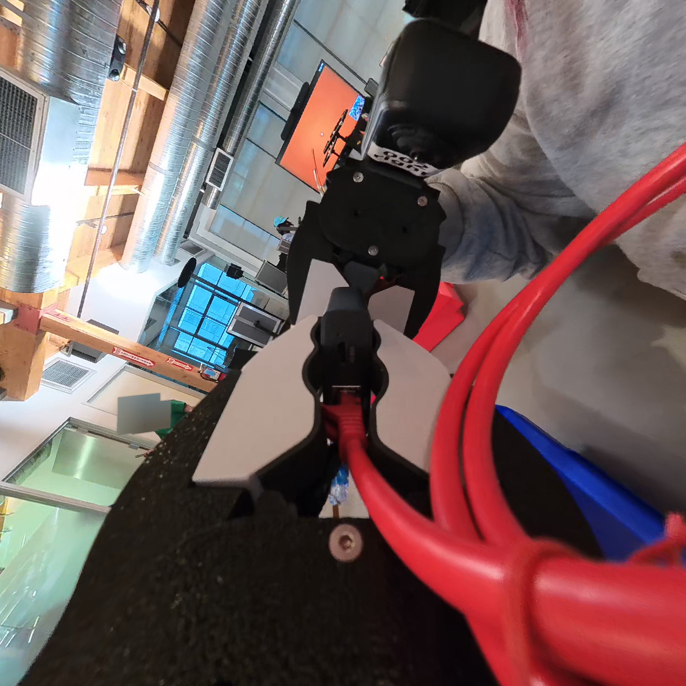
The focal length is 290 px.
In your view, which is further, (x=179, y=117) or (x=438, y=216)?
(x=179, y=117)

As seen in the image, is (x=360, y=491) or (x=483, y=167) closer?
(x=360, y=491)

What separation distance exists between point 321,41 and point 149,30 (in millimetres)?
3460

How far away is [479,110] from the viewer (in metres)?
0.089

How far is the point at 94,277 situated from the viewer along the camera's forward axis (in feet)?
13.970

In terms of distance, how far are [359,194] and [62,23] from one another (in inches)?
111.18

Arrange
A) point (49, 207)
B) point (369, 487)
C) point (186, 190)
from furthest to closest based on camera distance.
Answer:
point (186, 190)
point (49, 207)
point (369, 487)

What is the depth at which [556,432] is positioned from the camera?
283mm

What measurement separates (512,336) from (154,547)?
0.094 m

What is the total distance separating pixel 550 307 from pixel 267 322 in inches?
75.79

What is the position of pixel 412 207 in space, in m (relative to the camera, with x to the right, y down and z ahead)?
(0.041, -0.080, 0.170)

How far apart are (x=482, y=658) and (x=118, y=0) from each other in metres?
3.176

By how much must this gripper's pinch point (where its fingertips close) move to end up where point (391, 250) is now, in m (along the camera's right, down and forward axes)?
(0.028, -0.045, 0.026)

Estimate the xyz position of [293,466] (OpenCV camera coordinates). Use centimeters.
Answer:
(-1.2, 2.9, 6.8)

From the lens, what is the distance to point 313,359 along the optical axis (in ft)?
0.331

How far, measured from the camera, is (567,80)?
0.182 m

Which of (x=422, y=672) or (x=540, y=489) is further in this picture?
(x=540, y=489)

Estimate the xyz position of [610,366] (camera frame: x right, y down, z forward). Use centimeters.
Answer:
(24.9, 2.2, 26.9)

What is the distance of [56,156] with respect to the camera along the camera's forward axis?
192.3cm

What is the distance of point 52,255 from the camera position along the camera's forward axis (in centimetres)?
238.1

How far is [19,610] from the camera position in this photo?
2.409 meters

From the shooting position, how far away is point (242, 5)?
370.0 cm

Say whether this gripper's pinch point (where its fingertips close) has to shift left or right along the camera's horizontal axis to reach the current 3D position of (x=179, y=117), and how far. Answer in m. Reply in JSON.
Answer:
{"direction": "left", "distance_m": 2.105}

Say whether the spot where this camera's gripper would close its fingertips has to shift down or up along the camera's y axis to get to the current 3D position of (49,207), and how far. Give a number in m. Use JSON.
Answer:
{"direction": "up", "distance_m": 1.001}

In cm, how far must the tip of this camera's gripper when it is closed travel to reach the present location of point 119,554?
11.1

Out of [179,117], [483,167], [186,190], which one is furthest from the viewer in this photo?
[186,190]

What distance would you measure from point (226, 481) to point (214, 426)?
0.017 meters
